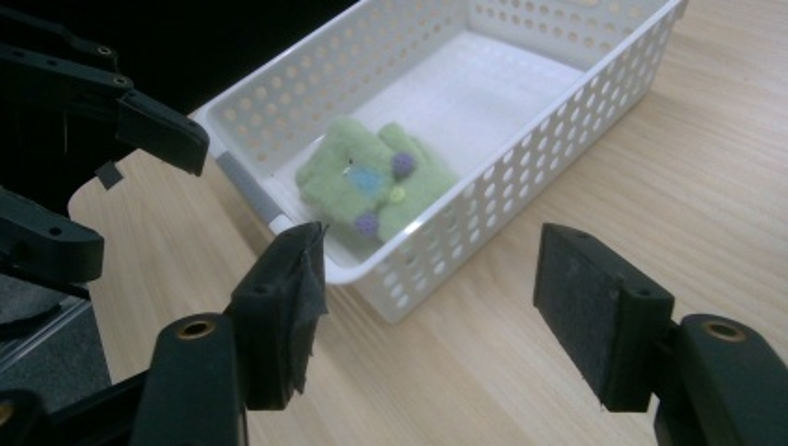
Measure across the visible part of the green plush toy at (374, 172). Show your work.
Real span ≈ 8.0 cm
Opposite edges: (331, 222), (406, 136)
Span in pixels = √((406 - 331)² + (222 - 136)²) = 114 px
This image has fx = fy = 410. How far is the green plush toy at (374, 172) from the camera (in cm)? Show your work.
Depth = focal length × real span / span in pixels = 410 × 8.0 / 114 = 28.8 cm
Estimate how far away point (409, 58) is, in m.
0.39
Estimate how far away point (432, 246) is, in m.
0.22
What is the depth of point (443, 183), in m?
0.25
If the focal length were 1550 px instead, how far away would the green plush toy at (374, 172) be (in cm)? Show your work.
Depth = focal length × real span / span in pixels = 1550 × 8.0 / 114 = 108.8 cm
